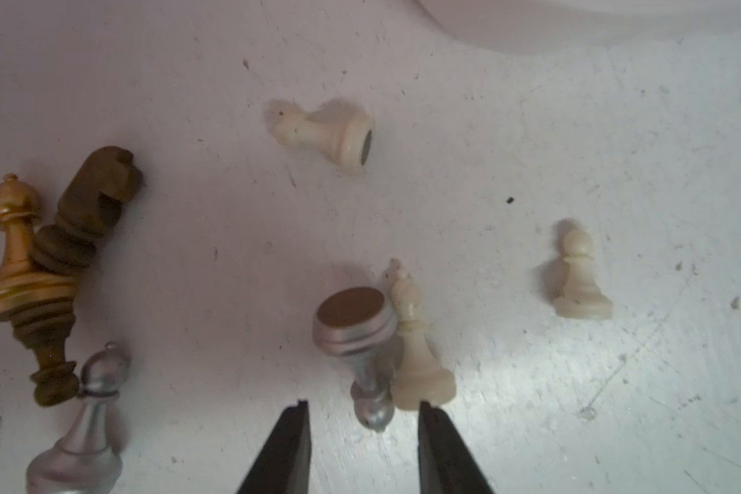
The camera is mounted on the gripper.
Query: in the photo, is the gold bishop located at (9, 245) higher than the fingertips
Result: yes
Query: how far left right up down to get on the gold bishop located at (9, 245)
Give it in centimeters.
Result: left: 10.7, up: 2.0
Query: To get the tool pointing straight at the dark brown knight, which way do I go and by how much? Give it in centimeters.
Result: left: 8.0, up: 3.2
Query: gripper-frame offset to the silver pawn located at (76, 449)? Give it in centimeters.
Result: left: 8.6, down: 3.2, forward: 1.7
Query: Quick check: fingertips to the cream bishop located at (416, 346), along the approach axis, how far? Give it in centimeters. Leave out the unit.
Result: 3.5
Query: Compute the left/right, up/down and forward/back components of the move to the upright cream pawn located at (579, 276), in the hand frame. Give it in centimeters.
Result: right: 6.6, up: 1.3, forward: 3.8
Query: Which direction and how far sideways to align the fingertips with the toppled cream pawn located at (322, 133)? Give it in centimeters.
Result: left: 1.1
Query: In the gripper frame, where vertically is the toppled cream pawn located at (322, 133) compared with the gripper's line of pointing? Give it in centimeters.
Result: up: 4.9
